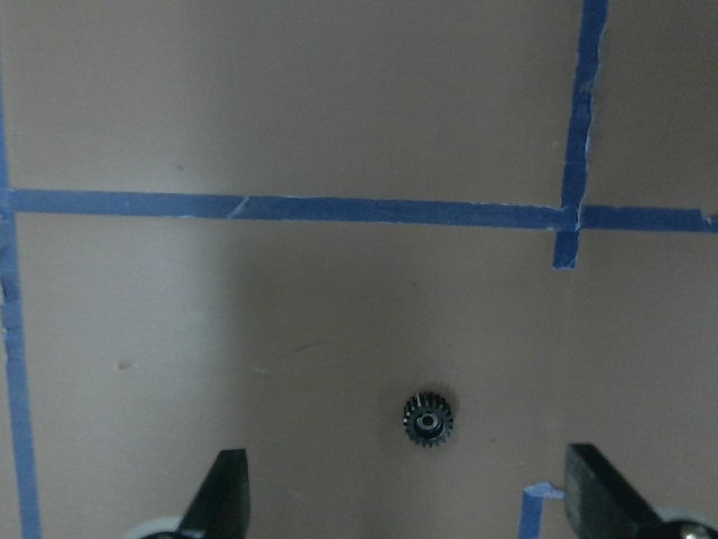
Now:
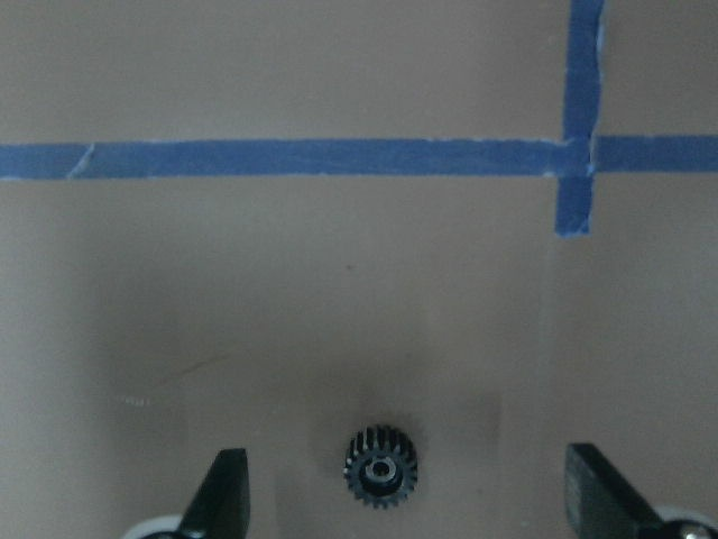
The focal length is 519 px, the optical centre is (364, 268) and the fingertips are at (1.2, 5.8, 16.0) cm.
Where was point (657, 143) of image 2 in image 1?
[622, 211]
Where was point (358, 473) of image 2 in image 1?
[413, 422]
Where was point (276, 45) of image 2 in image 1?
[374, 137]
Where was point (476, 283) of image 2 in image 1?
[498, 298]
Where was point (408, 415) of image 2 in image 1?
[447, 384]
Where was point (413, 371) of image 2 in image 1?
[452, 355]
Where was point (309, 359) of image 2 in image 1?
[381, 344]
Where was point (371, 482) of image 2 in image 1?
[421, 429]
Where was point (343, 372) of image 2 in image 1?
[404, 353]
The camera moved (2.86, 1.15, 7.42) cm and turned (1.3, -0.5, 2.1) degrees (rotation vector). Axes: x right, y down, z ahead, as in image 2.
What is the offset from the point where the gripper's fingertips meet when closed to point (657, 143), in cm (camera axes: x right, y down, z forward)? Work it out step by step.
In image 1: (622, 211)
Lens distortion: small
Corrected for the turn = (622, 211) rotated by (-1.3, 0.5, -2.1) degrees = (625, 213)
Shift in y = 213 - 143 = 70 px
Pixels from centre = 213 - 268 = -55 px
Depth = (focal length * move down - pixels from centre * move ahead) / shift = (519 * 1.15 - (-55) * 7.42) / 70 = (596.85 - (-408.1)) / 70 = 1004.95 / 70 = 14.4 cm
Right of the camera = (x - centre x) * depth / focal length = (657 - 364) * 14.4 / 519 = 8.1 cm
Down from the camera = (y - centre y) * depth / focal length = (143 - 268) * 14.4 / 519 = -3.5 cm
Offset = (right, down, depth) - fingertips = (8.1, -3.5, 14.4) - (1.2, 5.8, 16.0) = (6.9, -9.3, -1.6) cm
Between the fingers? no
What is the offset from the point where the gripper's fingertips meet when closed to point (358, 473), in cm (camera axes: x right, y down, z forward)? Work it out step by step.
In image 1: (413, 422)
Lens distortion: small
Corrected for the turn = (413, 422) rotated by (-1.3, 0.5, -2.1) degrees = (424, 433)
Shift in x = 424 - 358 = 66 px
Pixels from centre = 424 - 364 = 60 px
Depth = (focal length * move right - pixels from centre * move ahead) / shift = (519 * 2.86 - 60 * 7.42) / 66 = (1484.34 - 445.2) / 66 = 1039.14 / 66 = 15.7 cm
Right of the camera = (x - centre x) * depth / focal length = (358 - 364) * 15.7 / 519 = -0.2 cm
Down from the camera = (y - centre y) * depth / focal length = (473 - 268) * 15.7 / 519 = 6.2 cm
Offset = (right, down, depth) - fingertips = (-0.2, 6.2, 15.7) - (1.2, 5.8, 16.0) = (-1.4, 0.4, -0.3) cm
Between the fingers? yes
